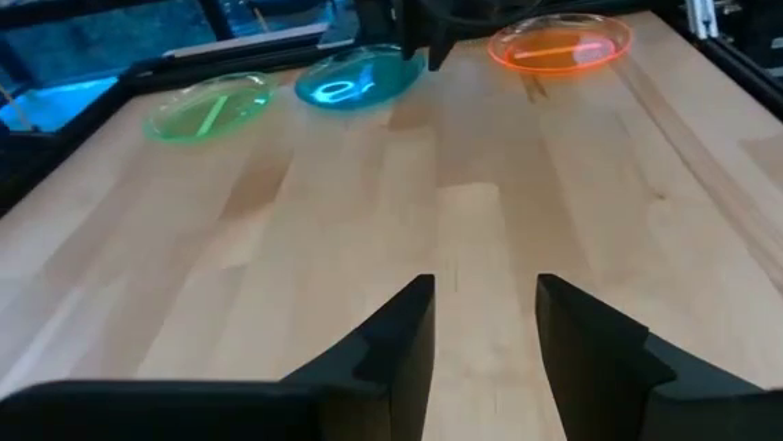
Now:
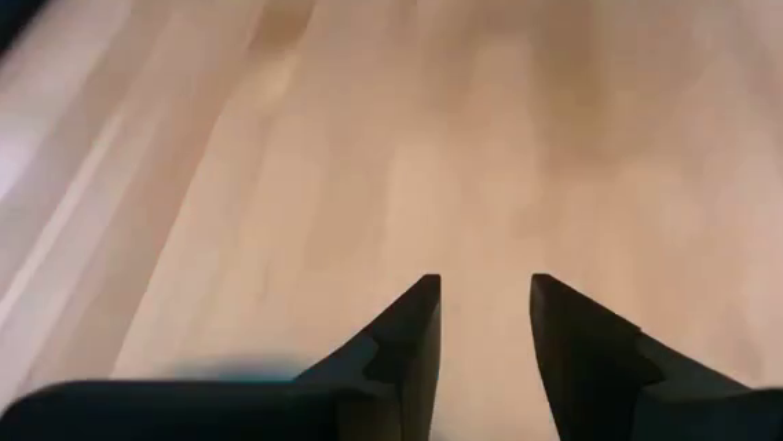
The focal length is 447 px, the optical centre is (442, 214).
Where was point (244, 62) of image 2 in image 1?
[217, 222]
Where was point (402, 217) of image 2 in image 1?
hidden
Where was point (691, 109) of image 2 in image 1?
[662, 230]
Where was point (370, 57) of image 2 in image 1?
[342, 207]
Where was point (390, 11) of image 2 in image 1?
[361, 164]
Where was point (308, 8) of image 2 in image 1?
[284, 168]
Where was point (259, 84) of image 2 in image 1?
[230, 242]
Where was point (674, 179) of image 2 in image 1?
[661, 303]
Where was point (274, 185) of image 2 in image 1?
[236, 346]
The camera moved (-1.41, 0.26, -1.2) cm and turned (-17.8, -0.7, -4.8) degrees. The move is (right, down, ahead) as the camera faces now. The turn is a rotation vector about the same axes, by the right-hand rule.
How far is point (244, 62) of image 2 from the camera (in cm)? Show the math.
Match in image 1: (217, 222)
Lens distortion: small
Corrected for the turn = (217, 222) rotated by (17.8, 0.7, 4.8) degrees = (219, 60)
Disparity in x = 219 - 244 = -25 px
Pixels from centre = 219 - 442 = -223 px
Depth = (focal length * move right - pixels from centre * move ahead) / disparity = (447 * (-1.41) - (-223) * (-1.2)) / (-25) = (-630.27 - 267.6) / (-25) = -897.87 / (-25) = 35.9 cm
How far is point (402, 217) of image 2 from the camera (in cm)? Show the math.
Match in image 1: hidden, so can't triangulate
Estimated depth ≈ 27.5 cm
